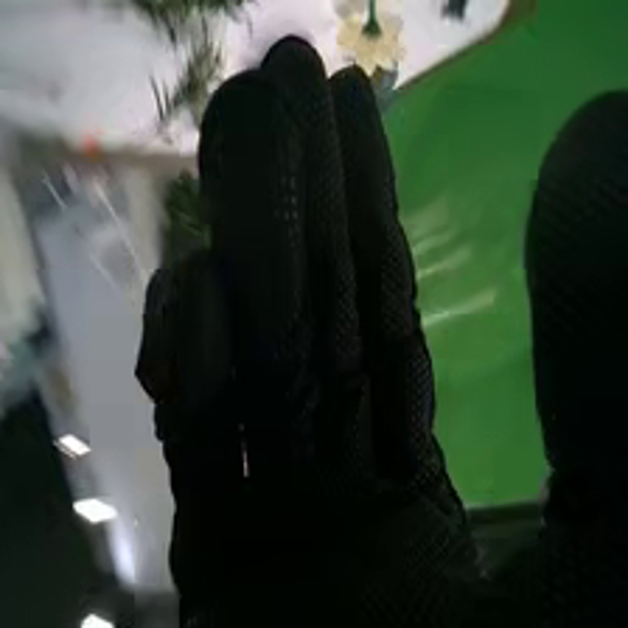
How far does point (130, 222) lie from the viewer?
2.850m

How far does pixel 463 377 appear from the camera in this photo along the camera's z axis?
1378 mm

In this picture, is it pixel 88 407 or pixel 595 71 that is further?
pixel 88 407

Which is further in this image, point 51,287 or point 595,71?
point 51,287

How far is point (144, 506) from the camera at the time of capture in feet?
11.064

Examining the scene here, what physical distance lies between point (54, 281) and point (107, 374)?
0.743m

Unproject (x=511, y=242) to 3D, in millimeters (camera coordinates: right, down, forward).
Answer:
(783, -157, 1267)

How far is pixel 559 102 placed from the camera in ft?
3.768

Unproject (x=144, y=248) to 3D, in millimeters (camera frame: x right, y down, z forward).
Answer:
(-1623, -337, 2962)

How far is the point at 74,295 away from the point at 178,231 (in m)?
1.118

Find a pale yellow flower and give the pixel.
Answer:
(368, 43)

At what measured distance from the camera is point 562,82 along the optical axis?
113.9 cm

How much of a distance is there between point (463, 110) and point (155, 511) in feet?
11.585

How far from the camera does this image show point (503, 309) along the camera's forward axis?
1.309m

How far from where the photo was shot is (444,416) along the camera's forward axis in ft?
4.661

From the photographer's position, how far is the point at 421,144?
130.0 centimetres

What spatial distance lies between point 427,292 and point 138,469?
3.217 m
